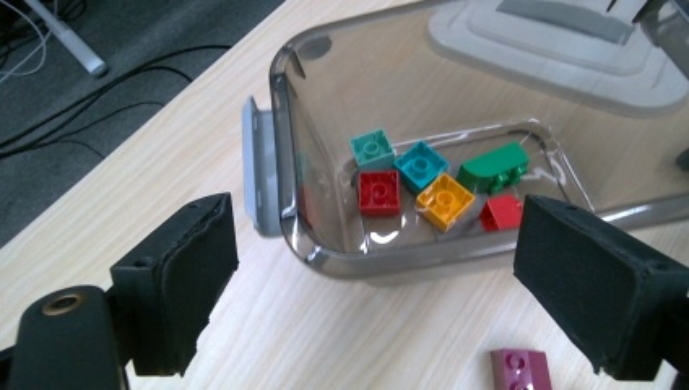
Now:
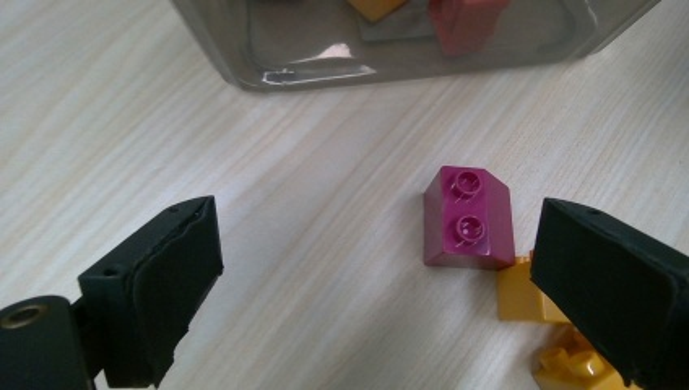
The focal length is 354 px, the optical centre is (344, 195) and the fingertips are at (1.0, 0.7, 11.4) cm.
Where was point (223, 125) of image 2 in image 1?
[359, 308]
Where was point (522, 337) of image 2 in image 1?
out of view
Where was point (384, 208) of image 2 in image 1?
[467, 360]
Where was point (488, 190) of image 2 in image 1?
[530, 363]
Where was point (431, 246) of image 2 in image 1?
out of view
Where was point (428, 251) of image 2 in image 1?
out of view
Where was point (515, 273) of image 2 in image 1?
out of view
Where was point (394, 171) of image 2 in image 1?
[469, 335]
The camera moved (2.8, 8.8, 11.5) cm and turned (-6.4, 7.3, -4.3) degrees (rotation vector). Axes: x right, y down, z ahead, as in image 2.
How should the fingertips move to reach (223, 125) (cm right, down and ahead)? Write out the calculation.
Match in image 1: (359, 308)
Lens distortion: small
With the camera's turn undone = (359, 308) rotated by (6.4, -7.3, 4.3) degrees = (307, 265)
Disparity in y = 265 - 125 = 140 px
Pixels from centre = 265 - 195 = 70 px
Depth = (focal length · move down - pixels from centre · move ahead) / disparity = (354 · 8.8 - 70 · 11.5) / 140 = (3115.2 - 805) / 140 = 2310.2 / 140 = 16.5 cm
Right of the camera = (x - centre x) · depth / focal length = (223 - 344) · 16.5 / 354 = -5.6 cm
Down from the camera = (y - centre y) · depth / focal length = (125 - 195) · 16.5 / 354 = -3.3 cm
Offset = (right, down, depth) - fingertips = (-5.6, -3.3, 16.5) - (1.0, 0.7, 11.4) = (-6.6, -4.0, 5.1) cm
Would closing now pinch that exact spot? no
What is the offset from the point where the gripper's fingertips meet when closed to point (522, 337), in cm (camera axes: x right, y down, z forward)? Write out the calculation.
Match in image 1: out of view, so can't triangulate
Depth ≈ 13.5 cm
Right of the camera = (x - centre x) · depth / focal length = (522 - 344) · 13.5 / 354 = 6.8 cm
Down from the camera = (y - centre y) · depth / focal length = (337 - 195) · 13.5 / 354 = 5.4 cm
Offset = (right, down, depth) - fingertips = (6.8, 5.4, 13.5) - (1.0, 0.7, 11.4) = (5.8, 4.7, 2.1) cm
Would closing now pinch that exact spot? no
